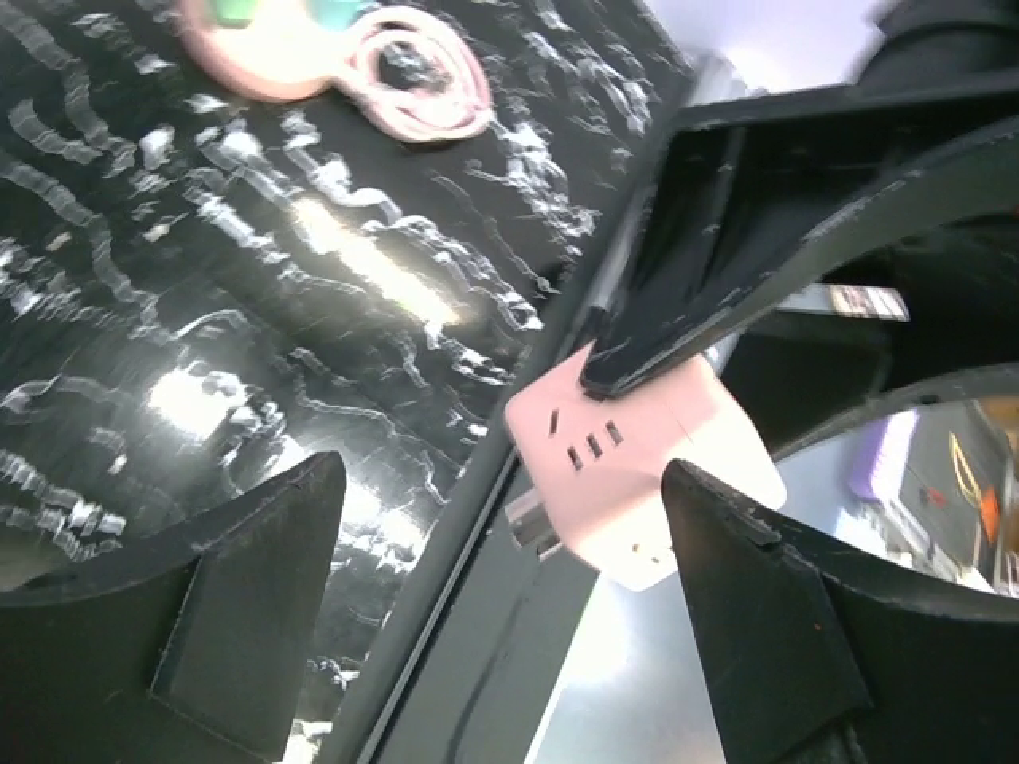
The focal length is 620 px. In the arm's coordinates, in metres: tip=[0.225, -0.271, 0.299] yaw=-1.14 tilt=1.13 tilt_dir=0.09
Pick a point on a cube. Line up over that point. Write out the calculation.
Cube: at (653, 478)
Going straight down, the gripper lands at: (238, 473)
Gap right in the image ≈ 0.035 m
Gap up in the image ≈ -0.002 m
Image right, in the arm's axes = (cos(yaw), sin(yaw)) = (cos(-1.14), sin(-1.14)) = (0.418, -0.909)
Image up, in the arm's axes = (-sin(yaw), cos(yaw)) = (0.909, 0.418)
Move = gap right * image right + gap up * image up = 0.035 * (0.418, -0.909) + (-0.002) * (0.909, 0.418) = (0.013, -0.033) m
Goal = tip + move = (0.225, -0.271) + (0.013, -0.033) = (0.238, -0.304) m
Length of the move = sqrt(0.013^2 + (-0.033)^2) = 0.035 m
Lined up to begin with (within 0.02 m)? 0.035 >= 0.02, so no
